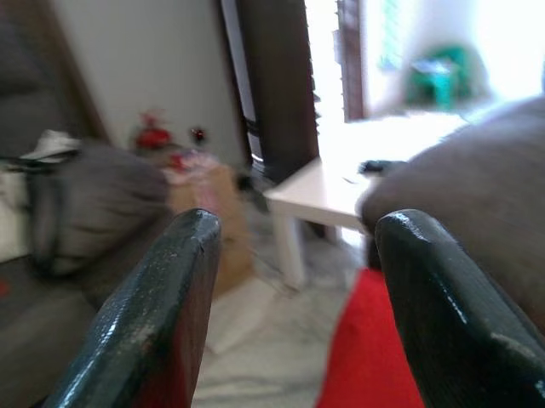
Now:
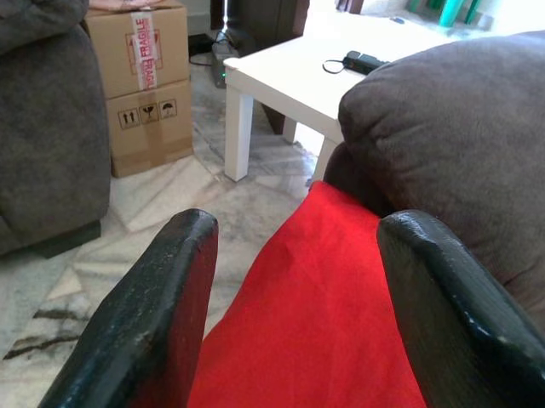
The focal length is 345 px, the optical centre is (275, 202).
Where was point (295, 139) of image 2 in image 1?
[340, 241]
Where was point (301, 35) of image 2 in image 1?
[317, 156]
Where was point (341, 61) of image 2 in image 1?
[360, 172]
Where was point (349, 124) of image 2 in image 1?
[369, 224]
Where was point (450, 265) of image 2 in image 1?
on the gripper
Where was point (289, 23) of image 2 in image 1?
[305, 149]
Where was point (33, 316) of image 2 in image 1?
out of view
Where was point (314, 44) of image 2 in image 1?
[332, 162]
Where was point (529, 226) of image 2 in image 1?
[515, 263]
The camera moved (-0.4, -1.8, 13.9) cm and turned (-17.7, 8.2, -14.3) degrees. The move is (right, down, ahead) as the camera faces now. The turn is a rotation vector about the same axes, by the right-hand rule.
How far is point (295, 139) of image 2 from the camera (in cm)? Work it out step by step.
In image 1: (340, 241)
Lens distortion: small
With the camera's turn undone = (340, 241) rotated by (17.7, -8.2, 14.3) degrees = (292, 143)
Disparity in y = 143 − 139 = 4 px, too small to triangulate
Estimated depth ≈ 114.7 cm
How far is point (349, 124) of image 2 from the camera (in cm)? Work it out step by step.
In image 1: (369, 224)
Lens distortion: small
With the camera's turn undone = (369, 224) rotated by (17.7, -8.2, 14.3) degrees = (324, 134)
Disparity in x = 324 − 349 = -25 px
Pixels from centre = 324 − 275 = 49 px
Depth = (focal length × move right − pixels from centre × move ahead) ÷ disparity = (345 × (-0.4) − 49 × 13.9) ÷ (-25) = (-138 − 681.1) ÷ (-25) = -819.1 ÷ (-25) = 32.8 cm
